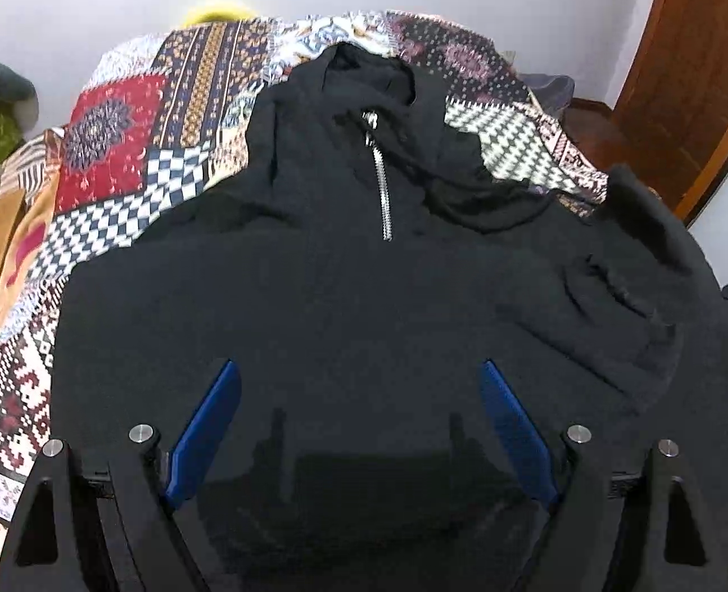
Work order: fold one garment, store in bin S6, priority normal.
Question: Of the black zip hoodie at (359, 290) and the patchwork bedspread at (127, 131), which lies nearer to the camera?
Answer: the black zip hoodie

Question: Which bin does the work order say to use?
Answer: The work order says bin S6.

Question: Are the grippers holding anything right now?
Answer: No, both grippers look open with nothing between their fingers.

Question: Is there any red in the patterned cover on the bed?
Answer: Yes, some of its patches are red.

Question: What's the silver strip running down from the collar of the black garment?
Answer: It's a metal zipper.

